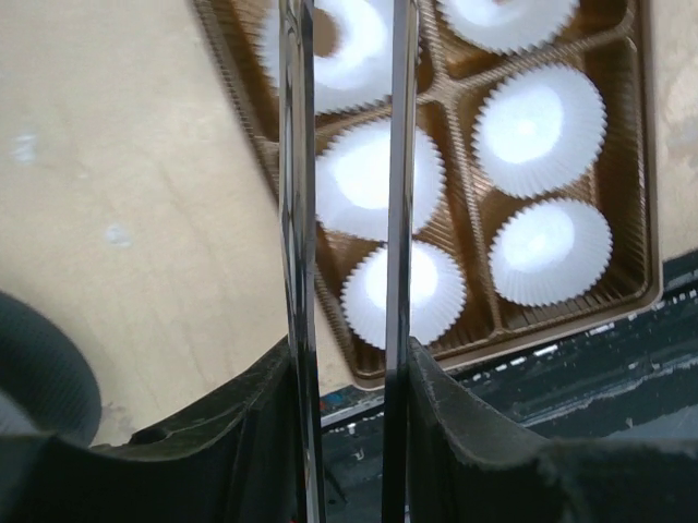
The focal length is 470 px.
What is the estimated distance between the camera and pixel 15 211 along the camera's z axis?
0.31 m

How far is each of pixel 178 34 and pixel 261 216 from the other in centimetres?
11.2

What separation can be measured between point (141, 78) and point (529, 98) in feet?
0.73

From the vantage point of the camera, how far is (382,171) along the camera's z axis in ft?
0.94

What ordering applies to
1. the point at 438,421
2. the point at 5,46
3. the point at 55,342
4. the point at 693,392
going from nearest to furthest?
the point at 438,421 < the point at 5,46 < the point at 55,342 < the point at 693,392

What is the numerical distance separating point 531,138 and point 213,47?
0.615 feet

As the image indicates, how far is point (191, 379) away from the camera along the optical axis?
0.37m

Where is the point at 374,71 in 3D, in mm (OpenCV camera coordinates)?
(14, -105, 259)

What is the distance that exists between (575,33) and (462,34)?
59 mm

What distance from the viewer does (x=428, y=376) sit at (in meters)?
0.10

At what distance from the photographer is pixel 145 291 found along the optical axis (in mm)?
332

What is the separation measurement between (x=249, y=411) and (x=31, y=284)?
313mm

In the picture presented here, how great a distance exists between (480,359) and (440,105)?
0.501 ft

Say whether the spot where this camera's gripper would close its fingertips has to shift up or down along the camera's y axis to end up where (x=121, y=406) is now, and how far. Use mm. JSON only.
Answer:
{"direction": "down", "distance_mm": 89}

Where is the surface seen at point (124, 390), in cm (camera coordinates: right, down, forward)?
(-17.2, 9.9, 37.0)

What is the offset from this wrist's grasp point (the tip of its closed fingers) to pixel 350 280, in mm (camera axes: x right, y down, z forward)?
(0, -13, 150)

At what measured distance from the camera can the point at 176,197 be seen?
0.30 meters

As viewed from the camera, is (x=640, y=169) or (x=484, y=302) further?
(x=484, y=302)

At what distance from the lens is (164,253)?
32.0 centimetres

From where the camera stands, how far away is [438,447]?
69 millimetres

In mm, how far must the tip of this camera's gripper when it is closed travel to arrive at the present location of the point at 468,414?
69

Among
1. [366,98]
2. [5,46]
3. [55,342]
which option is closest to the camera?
[366,98]

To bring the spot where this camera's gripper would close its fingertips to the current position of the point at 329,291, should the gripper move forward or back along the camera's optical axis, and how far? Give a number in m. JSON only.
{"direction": "forward", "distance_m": 0.142}

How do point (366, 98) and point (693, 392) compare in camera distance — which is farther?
point (693, 392)

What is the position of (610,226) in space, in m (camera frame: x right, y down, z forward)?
(0.168, -0.023, 0.291)

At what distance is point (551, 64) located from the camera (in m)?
0.24

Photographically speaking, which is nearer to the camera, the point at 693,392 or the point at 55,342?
the point at 55,342
